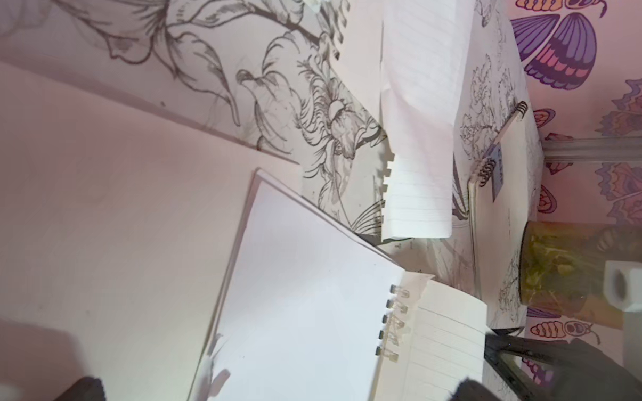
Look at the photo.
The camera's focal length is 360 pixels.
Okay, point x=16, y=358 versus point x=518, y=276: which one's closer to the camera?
Point x=16, y=358.
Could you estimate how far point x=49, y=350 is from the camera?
9.1 centimeters.
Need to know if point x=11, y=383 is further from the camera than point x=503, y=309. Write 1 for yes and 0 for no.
0
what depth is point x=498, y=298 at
52.7 centimeters.
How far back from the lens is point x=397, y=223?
25.5 centimeters.
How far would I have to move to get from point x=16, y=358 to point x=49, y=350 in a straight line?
0.7 centimeters.
